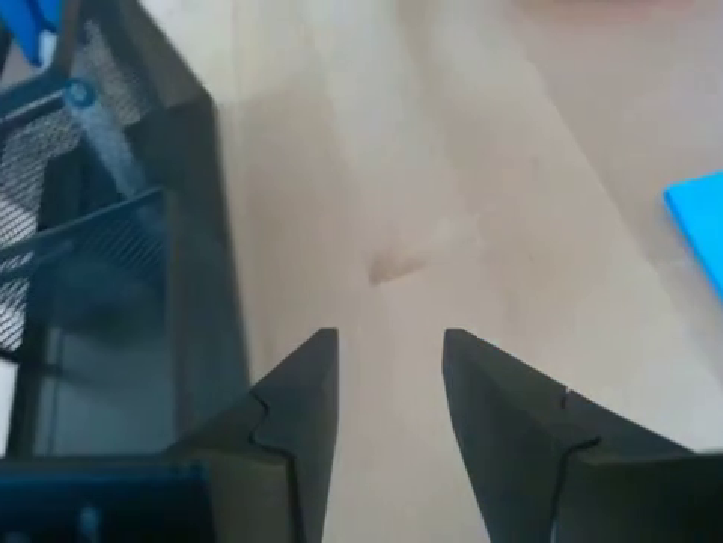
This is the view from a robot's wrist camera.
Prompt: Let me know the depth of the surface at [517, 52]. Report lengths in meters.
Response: Approximately 0.229 meters

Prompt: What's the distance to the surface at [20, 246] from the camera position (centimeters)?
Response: Approximately 18.2 centimeters

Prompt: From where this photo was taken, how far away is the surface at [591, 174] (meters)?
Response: Approximately 0.188 meters

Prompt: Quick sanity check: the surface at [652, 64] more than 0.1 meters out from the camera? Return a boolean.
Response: True

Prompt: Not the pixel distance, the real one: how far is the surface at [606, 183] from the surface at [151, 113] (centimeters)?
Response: Approximately 18.0 centimeters

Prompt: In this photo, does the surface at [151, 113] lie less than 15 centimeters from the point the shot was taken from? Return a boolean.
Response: False

